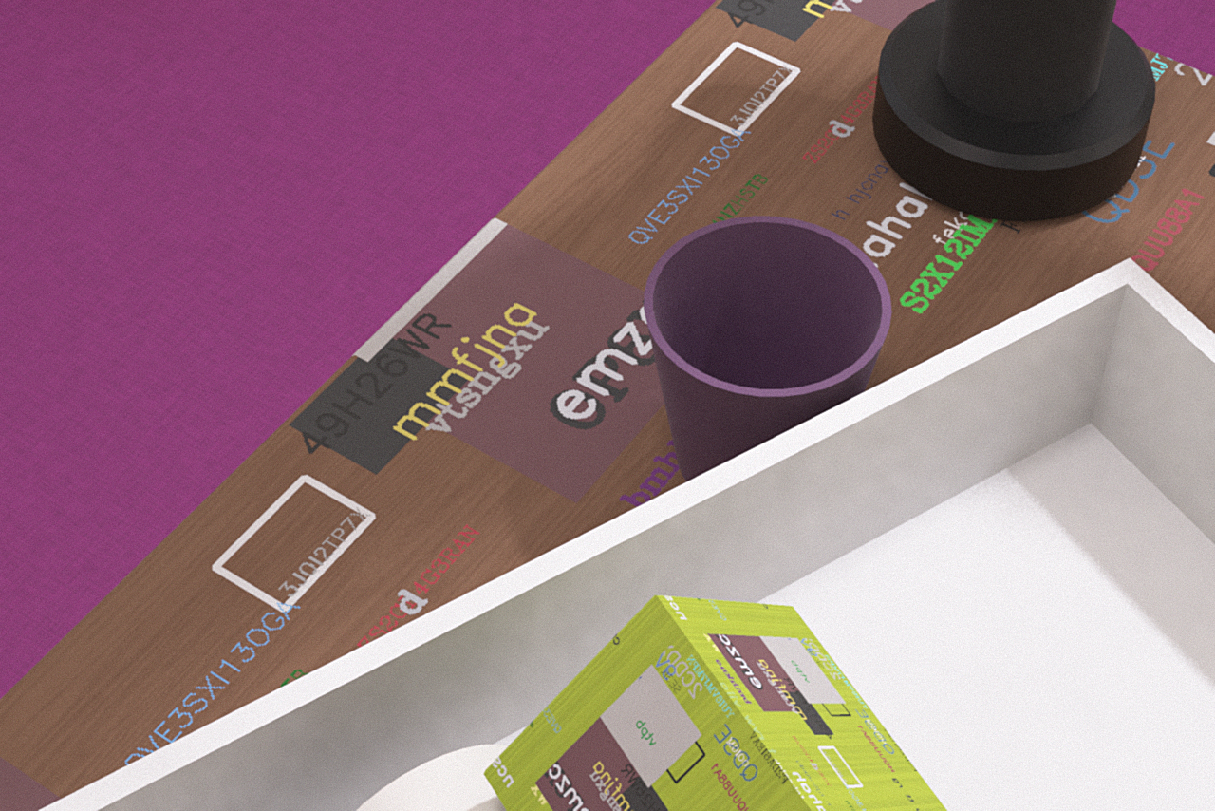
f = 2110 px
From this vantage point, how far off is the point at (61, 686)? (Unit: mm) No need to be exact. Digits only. 688
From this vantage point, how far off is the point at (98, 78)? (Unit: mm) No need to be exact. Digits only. 2073
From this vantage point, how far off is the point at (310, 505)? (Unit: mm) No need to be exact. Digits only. 736
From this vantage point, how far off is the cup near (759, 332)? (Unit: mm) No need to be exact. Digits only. 747
